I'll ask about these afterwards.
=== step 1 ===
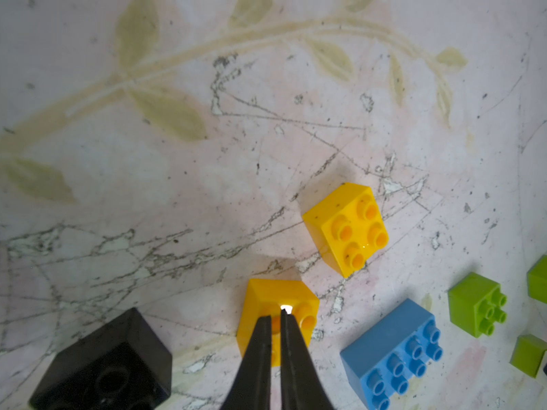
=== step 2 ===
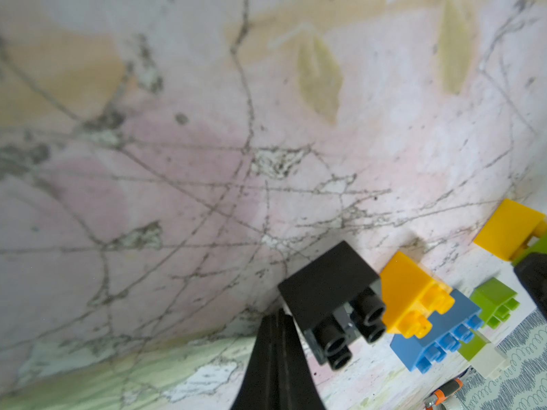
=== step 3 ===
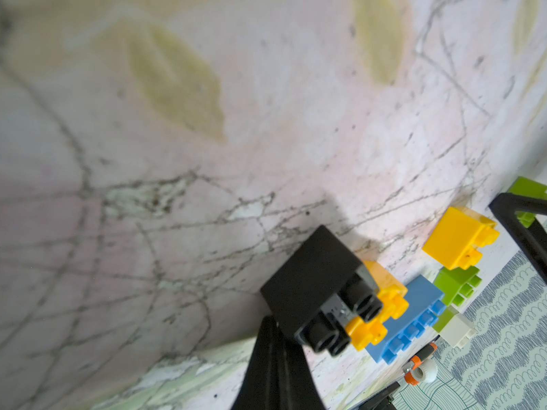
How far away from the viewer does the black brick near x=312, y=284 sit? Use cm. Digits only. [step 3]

7.1

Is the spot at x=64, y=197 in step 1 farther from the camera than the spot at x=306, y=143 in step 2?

yes

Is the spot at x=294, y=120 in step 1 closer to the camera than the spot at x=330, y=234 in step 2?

no

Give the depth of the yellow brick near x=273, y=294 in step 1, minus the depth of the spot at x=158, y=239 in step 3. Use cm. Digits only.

5.2

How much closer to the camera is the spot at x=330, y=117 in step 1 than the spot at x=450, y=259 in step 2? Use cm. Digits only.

3.4

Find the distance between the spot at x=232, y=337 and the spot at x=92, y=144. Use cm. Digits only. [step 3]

7.7

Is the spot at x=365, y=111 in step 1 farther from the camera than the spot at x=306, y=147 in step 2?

yes

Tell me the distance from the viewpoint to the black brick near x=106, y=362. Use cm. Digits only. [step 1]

7.9

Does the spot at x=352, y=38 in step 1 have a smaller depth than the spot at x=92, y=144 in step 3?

no

